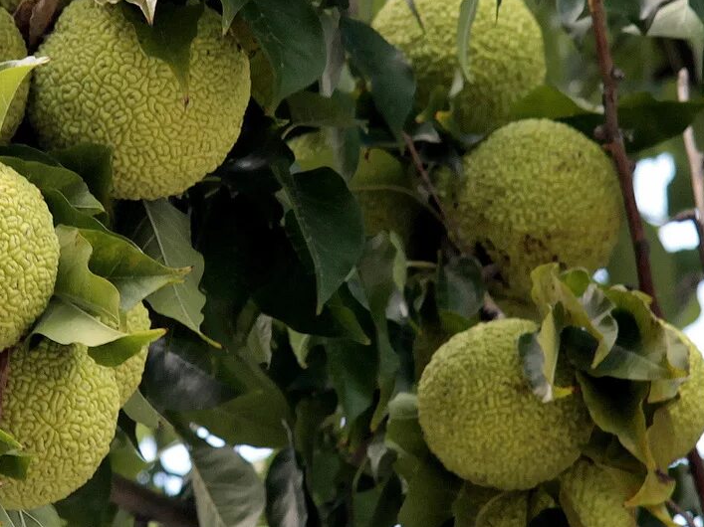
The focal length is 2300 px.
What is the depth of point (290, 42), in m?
1.27
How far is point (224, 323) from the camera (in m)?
1.40
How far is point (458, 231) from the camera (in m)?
1.55
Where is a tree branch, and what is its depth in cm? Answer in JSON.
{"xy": [610, 105], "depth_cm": 150.8}
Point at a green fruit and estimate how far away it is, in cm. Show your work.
Pixel: (138, 99)
Edges: (37, 68), (238, 136)
Size in the image = √((238 − 37)² + (136 − 68)²) = 212 px
Real size ≈ 11.6 cm
Distance from the camera = focal length × real size ÷ size in the image = 2300 × 11.6 ÷ 212 = 125.8 cm
